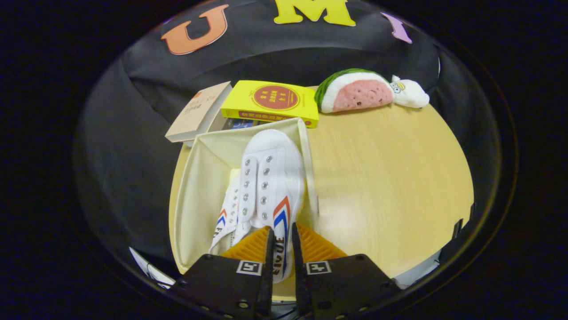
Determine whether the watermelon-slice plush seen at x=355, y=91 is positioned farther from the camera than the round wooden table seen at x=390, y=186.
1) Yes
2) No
1

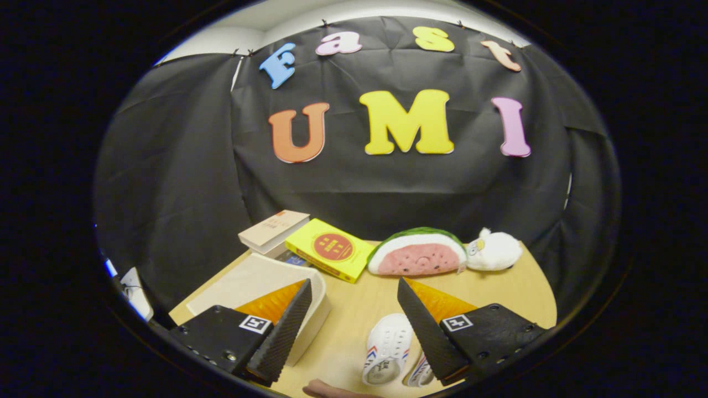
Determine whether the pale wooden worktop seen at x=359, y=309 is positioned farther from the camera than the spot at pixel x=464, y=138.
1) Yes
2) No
2

